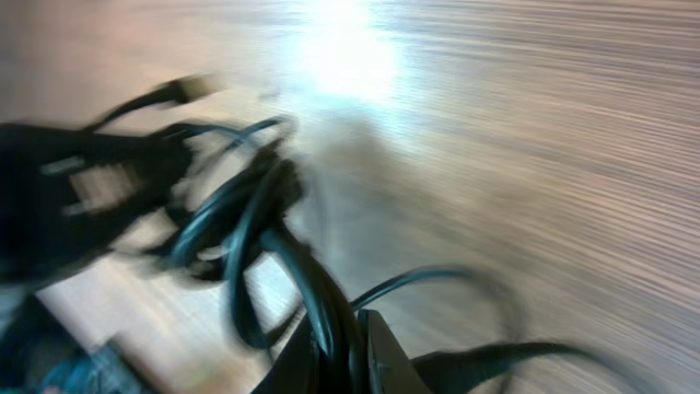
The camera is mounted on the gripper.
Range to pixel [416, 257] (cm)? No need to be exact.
Around 25cm.

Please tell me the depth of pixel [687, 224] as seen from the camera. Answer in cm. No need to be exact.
Around 18cm.

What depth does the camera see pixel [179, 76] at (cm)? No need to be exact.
Around 38cm.

